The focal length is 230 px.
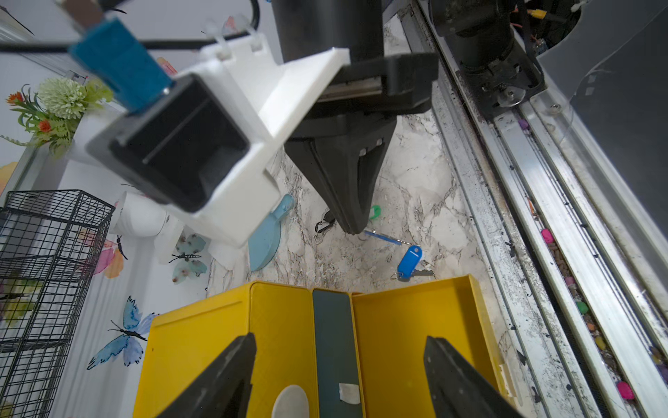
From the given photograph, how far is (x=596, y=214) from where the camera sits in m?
0.24

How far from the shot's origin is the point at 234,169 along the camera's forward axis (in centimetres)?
6.9

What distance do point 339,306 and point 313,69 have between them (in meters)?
0.24

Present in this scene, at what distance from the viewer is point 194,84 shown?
0.200 feet

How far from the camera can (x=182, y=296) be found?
647mm

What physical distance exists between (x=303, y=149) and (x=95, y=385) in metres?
0.68

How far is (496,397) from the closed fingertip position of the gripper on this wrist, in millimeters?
54

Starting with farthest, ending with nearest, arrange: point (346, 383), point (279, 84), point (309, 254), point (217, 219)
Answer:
point (309, 254) > point (346, 383) > point (279, 84) > point (217, 219)

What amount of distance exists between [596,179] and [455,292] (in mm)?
184

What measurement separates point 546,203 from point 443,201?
0.11m

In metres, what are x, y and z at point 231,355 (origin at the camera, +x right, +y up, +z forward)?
(-0.035, -0.045, 0.079)

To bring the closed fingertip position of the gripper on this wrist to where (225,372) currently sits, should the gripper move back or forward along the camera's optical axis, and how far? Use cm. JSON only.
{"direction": "back", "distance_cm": 2.4}

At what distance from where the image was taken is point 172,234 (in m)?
0.52

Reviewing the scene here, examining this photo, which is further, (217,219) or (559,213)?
(559,213)

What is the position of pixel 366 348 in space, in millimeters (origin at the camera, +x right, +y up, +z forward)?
(43, -185, 341)

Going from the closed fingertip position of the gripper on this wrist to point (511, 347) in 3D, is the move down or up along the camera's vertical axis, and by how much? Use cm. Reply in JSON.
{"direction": "down", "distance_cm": 8.3}

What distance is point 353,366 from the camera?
257 millimetres

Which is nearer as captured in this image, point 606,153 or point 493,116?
point 606,153

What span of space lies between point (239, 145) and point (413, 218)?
32.5cm

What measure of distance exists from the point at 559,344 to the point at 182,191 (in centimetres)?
35.4

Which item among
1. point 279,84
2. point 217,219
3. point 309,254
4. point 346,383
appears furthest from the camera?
point 309,254

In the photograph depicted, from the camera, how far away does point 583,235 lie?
24.4 centimetres

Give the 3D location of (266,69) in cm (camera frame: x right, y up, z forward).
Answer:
(-2.6, 4.8, 8.5)

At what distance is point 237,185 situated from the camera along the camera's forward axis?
6.8cm

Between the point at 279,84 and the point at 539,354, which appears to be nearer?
the point at 279,84

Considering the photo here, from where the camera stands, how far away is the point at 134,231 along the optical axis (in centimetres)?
53.3

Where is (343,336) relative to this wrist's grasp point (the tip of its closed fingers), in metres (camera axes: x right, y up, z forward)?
(0.007, -0.078, 0.164)
